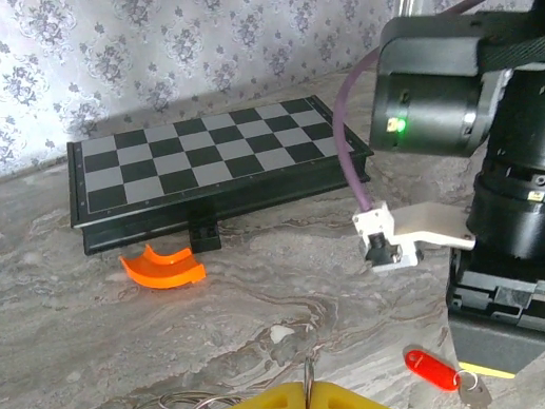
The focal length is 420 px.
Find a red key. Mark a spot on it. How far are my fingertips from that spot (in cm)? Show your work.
Where the fingertips would meet: pixel (306, 408), depth ≈ 9.3 cm
Red key: pixel (423, 363), depth ≈ 35.4 cm
Ahead = object depth - fingertip depth = 35.4 - 9.3 = 26.1 cm
Right of the fingertips ≈ 10.4 cm
Down from the fingertips ≈ 6.0 cm
Total distance = √(ahead² + right² + down²) = √(26.1² + 10.4² + 6.0²) = 28.7 cm
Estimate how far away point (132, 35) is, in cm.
57.4
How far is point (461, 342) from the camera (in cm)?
26.0
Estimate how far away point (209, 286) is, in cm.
41.8
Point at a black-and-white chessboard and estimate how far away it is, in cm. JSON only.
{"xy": [143, 172], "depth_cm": 48.8}
